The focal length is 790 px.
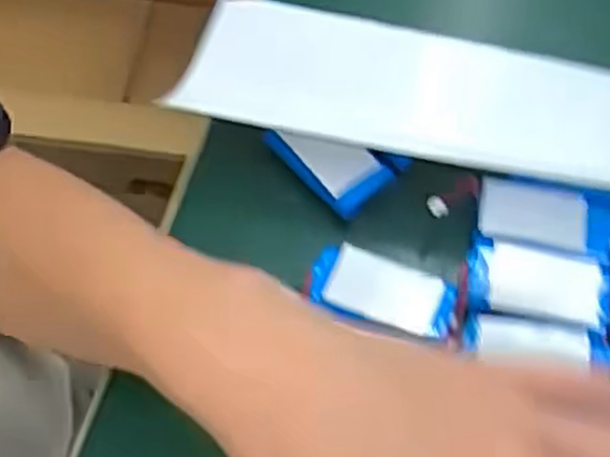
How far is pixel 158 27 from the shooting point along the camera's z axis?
0.92m

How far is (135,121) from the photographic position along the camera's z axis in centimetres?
71.3

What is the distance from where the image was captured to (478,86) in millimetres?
419

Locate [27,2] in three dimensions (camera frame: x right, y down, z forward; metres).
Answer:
(-0.314, -0.256, 0.907)

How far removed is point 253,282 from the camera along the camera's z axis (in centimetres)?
28.4

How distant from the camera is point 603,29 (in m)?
0.62

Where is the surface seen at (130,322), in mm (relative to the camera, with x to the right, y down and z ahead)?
(-61, 33, 283)

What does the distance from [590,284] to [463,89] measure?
12.2cm

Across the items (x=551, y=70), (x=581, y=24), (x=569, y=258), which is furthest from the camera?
(x=581, y=24)

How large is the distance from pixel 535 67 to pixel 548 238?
10.0 cm

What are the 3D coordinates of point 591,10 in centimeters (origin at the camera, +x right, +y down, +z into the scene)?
(22.5, -17.2, 61.1)

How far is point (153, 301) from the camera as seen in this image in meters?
0.29

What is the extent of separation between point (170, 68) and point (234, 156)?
1.844 ft

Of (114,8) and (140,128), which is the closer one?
(140,128)

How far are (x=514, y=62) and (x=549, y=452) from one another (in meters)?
0.25

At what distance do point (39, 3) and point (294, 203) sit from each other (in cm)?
62.6

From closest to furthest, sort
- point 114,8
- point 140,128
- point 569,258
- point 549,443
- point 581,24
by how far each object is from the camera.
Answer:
point 549,443 < point 569,258 < point 581,24 < point 140,128 < point 114,8

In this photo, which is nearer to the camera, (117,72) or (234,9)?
(234,9)

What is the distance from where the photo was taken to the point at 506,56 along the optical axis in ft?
1.38

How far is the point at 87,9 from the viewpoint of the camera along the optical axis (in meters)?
0.91

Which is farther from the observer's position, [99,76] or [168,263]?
[99,76]

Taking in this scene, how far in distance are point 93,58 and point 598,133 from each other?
68.9 cm

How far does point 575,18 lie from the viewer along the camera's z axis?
61.7 cm
